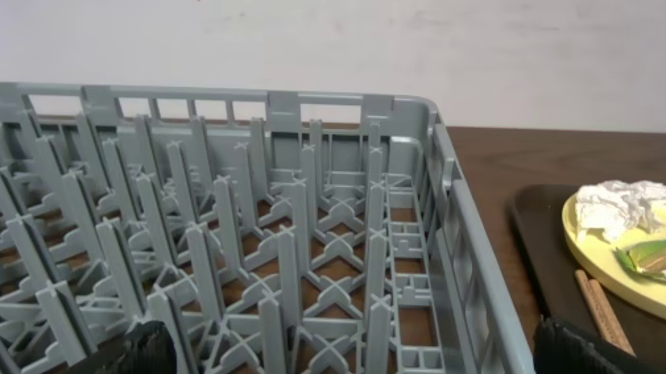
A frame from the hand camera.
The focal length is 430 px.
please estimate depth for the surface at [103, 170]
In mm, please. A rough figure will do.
432 mm
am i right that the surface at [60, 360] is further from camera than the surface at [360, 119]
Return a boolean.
False
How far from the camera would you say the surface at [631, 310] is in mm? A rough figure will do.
309 mm
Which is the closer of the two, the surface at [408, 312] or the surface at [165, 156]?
The surface at [408, 312]
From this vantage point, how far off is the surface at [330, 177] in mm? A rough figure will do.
452 mm
